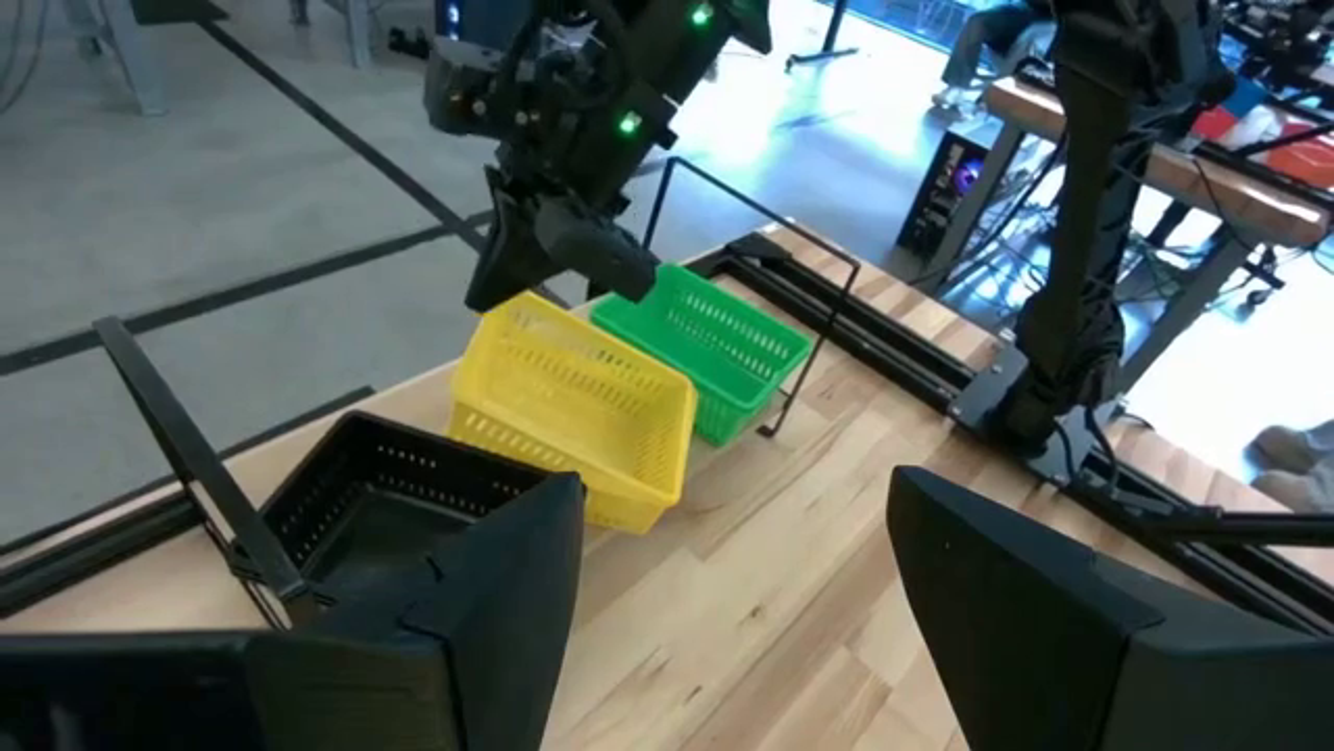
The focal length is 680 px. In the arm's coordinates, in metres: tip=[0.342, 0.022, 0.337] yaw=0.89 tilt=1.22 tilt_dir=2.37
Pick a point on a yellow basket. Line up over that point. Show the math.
Yellow basket: pixel (572, 403)
Spot straight below the gripper: below the picture
Offset right in the picture ≈ -0.028 m
Offset up in the picture ≈ 0.306 m
Picture right, in the arm's axes = (cos(yaw), sin(yaw)) = (cos(0.89), sin(0.89)) = (0.629, 0.777)
Picture up, in the arm's axes = (-sin(yaw), cos(yaw)) = (-0.777, 0.629)
Move = offset right × picture right + offset up × picture up = -0.028 × (0.629, 0.777) + 0.306 × (-0.777, 0.629) = (-0.255, 0.171) m
Target = tip + move = (0.342, 0.022) + (-0.255, 0.171) = (0.087, 0.193) m
Length of the move = √((-0.255)² + 0.171²) = 0.307 m
Already lined up (within 0.02 m)? 0.307 ≥ 0.02, so no
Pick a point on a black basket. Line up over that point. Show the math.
Black basket: pixel (390, 487)
Spot straight below the gripper: below the picture
Offset right in the picture ≈ -0.133 m
Offset up in the picture ≈ 0.214 m
Picture right, in the arm's axes = (cos(yaw), sin(yaw)) = (cos(0.89), sin(0.89)) = (0.629, 0.777)
Picture up, in the arm's axes = (-sin(yaw), cos(yaw)) = (-0.777, 0.629)
Move = offset right × picture right + offset up × picture up = -0.133 × (0.629, 0.777) + 0.214 × (-0.777, 0.629) = (-0.250, 0.031) m
Target = tip + move = (0.342, 0.022) + (-0.250, 0.031) = (0.092, 0.053) m
Length of the move = √((-0.250)² + 0.031²) = 0.252 m
Already lined up (within 0.02 m)? 0.252 ≥ 0.02, so no
